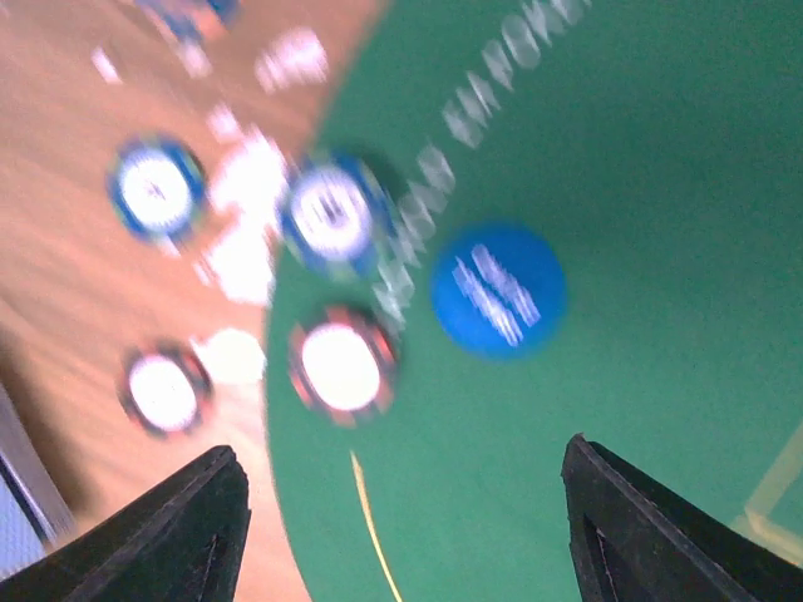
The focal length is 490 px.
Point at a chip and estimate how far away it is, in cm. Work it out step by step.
Pixel: (341, 358)
Opposite edges: (290, 366), (395, 366)
Size in pixels = 395 - 290 = 105 px
Actual size ≈ 4.0 cm
Distance = focal length * actual size / size in pixels = 490 * 4.0 / 105 = 18.7 cm
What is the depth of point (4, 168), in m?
0.200
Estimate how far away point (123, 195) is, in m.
0.194
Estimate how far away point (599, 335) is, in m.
0.181
